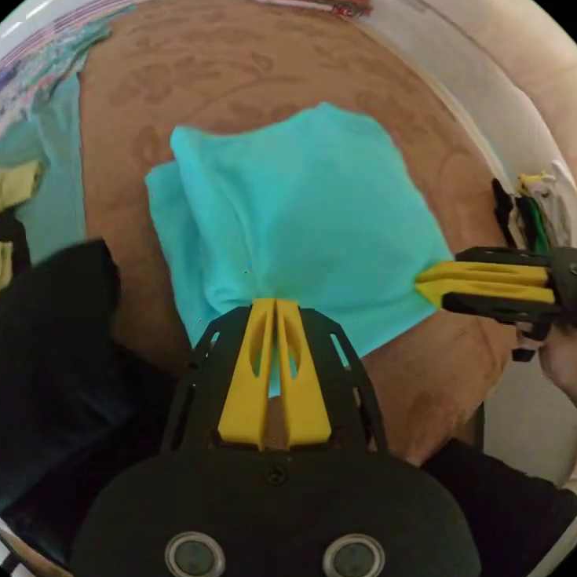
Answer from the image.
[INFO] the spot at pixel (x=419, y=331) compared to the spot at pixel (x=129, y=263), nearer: The spot at pixel (x=129, y=263).
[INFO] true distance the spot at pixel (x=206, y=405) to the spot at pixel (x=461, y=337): 0.349 m.
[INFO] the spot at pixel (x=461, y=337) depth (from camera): 0.265 m.
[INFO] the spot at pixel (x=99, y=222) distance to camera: 0.181 m.
